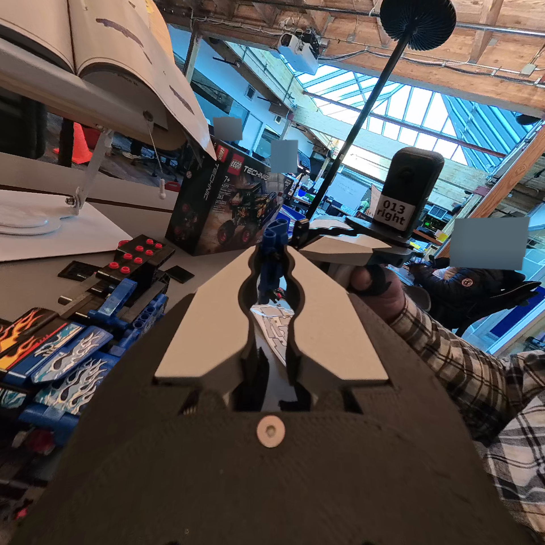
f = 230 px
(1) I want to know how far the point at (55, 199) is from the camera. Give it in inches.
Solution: The depth is 13.9 in.
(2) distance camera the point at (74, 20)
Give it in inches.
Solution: 8.6 in or so.
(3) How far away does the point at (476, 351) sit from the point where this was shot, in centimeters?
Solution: I'd say 31.2 cm.
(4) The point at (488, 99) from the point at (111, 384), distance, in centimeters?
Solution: Looks like 478.3 cm.
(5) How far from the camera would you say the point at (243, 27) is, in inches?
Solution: Maybe 185.8 in.
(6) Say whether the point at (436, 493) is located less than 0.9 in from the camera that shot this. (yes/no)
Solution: No
